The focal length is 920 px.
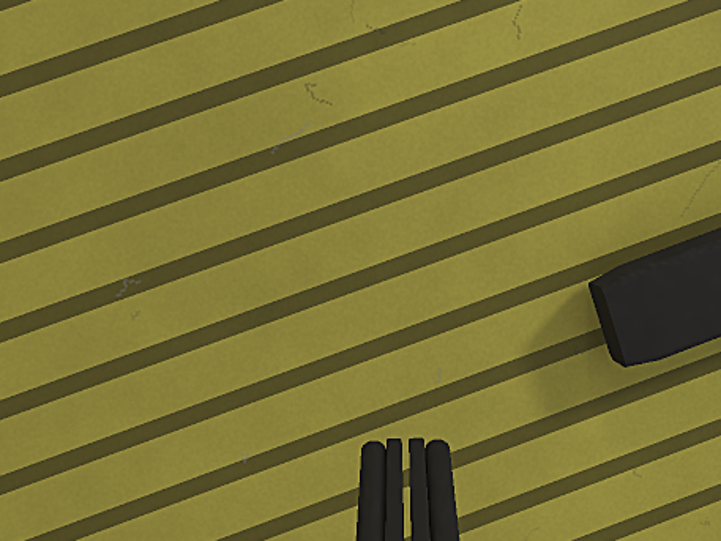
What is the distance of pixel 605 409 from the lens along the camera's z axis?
0.541 ft

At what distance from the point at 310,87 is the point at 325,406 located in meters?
0.054

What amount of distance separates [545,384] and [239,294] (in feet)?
0.185

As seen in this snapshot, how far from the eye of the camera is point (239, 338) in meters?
0.157

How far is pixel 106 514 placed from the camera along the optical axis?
159 millimetres

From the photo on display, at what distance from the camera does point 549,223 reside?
0.523ft

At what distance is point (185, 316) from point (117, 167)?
2.7 centimetres

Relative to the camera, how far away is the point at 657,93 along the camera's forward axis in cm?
15.8

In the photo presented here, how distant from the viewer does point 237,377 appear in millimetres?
158

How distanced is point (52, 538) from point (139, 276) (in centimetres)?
4.8

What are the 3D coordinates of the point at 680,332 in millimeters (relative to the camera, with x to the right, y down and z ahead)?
(55, 10, 155)

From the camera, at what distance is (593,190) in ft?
0.522

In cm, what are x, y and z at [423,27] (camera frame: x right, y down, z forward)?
(1.0, -4.0, 15.3)

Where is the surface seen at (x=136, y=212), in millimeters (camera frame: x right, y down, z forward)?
(-37, -10, 153)

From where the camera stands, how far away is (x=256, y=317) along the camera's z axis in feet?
0.515

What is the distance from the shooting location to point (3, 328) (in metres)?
0.153
